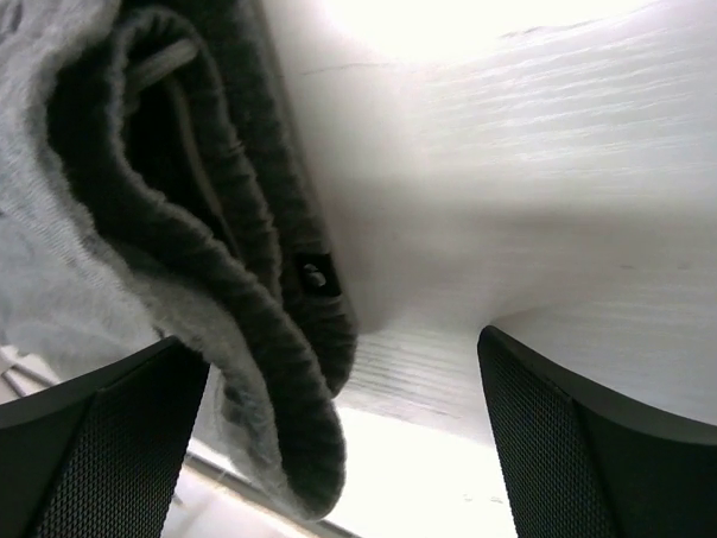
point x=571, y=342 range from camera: 13.2 centimetres
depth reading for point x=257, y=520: 41.7 centimetres
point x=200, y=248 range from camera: 11.7 centimetres
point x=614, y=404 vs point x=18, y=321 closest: point x=614, y=404
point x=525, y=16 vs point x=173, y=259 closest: point x=525, y=16
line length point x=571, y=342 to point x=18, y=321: 35.7 centimetres
